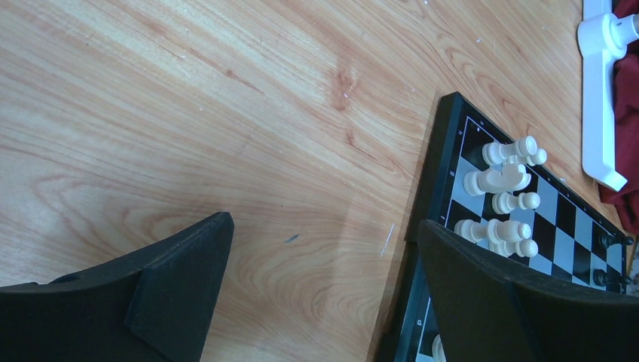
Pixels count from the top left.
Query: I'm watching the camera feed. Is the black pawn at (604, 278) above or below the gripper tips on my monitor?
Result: below
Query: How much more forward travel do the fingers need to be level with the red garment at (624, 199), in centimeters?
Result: 14.7 cm
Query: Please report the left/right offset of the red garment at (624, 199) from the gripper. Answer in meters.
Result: 0.338 m right
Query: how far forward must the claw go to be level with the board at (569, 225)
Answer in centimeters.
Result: 7.6 cm
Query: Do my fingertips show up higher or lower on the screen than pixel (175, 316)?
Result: higher
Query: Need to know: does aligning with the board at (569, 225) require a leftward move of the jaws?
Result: no
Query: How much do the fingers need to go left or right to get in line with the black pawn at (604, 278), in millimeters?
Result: 263 mm right
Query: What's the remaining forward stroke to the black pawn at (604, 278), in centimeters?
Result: 4.9 cm
